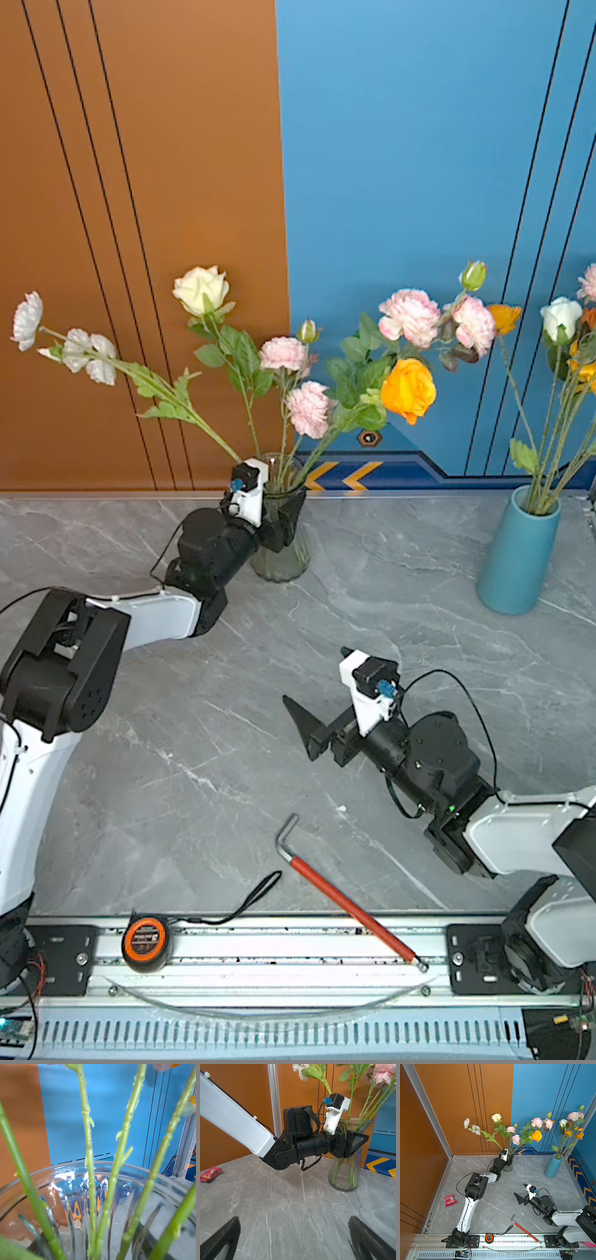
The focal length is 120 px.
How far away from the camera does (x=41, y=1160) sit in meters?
0.232

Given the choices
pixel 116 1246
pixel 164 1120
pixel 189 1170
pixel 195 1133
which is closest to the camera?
pixel 116 1246

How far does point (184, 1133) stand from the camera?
0.533 metres

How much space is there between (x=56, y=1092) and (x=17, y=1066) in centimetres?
6.1

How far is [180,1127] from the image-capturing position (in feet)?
1.694

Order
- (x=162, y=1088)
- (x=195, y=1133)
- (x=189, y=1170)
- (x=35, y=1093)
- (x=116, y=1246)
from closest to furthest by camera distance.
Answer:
(x=116, y=1246) < (x=35, y=1093) < (x=162, y=1088) < (x=195, y=1133) < (x=189, y=1170)

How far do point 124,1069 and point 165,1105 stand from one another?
0.216 m

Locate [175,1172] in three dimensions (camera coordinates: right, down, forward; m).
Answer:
(0.382, 0.049, 0.590)

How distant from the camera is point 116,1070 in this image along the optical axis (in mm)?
270

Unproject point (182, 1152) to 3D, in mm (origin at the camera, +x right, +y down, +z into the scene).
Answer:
(394, -42, 555)

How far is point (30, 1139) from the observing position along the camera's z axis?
0.211 meters

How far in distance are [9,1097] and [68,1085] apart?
102mm

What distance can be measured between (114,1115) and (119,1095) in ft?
0.147

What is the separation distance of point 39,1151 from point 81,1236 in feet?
0.637

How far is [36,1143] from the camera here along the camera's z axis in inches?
8.59

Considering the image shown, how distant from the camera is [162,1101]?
0.396 meters

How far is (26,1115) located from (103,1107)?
164 mm

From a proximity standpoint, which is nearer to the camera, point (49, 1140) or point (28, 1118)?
point (28, 1118)

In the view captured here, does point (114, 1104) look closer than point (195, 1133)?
Yes

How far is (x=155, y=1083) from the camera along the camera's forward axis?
0.356 meters

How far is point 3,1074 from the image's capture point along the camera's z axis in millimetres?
168

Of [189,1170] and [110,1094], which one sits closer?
[110,1094]

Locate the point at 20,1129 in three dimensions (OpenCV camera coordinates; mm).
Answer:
(-133, -53, 198)
